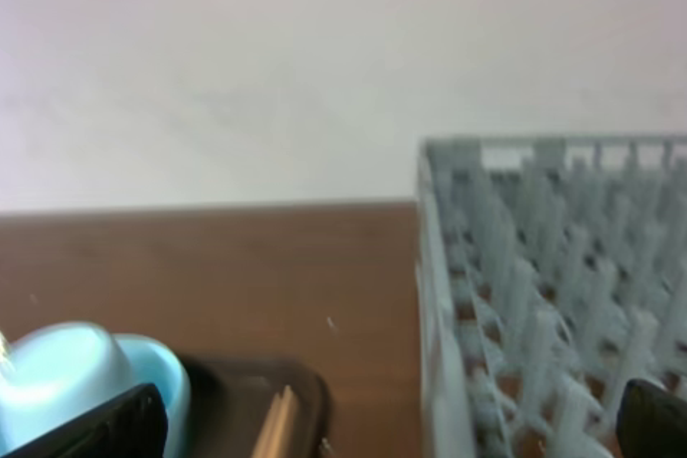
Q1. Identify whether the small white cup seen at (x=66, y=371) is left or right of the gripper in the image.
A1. left

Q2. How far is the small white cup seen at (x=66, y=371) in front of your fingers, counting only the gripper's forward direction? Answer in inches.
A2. ~4.4 in

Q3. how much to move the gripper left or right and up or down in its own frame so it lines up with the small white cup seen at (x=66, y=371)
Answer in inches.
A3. 6.2 in left; 3.1 in down

